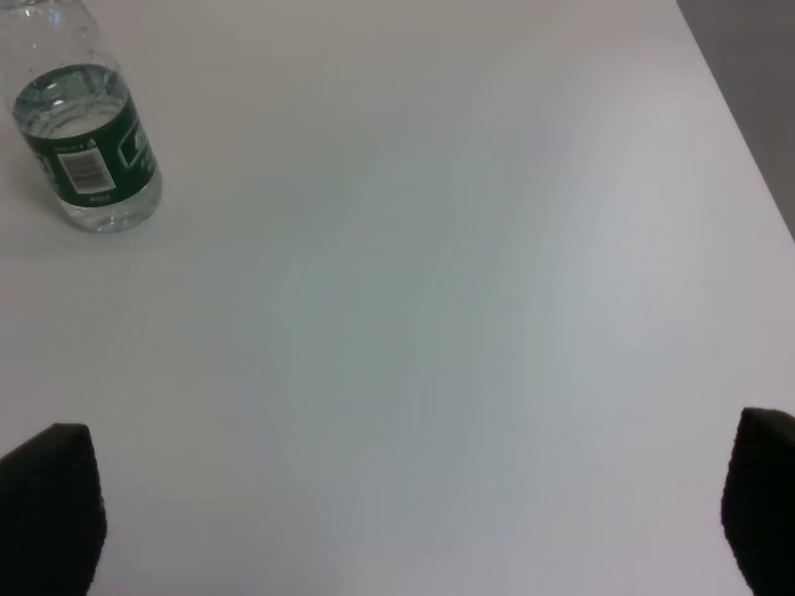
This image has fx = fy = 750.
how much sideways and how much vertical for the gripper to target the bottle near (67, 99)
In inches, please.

6.4 to the left; 1.0 up

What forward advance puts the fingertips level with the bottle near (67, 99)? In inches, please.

10.9

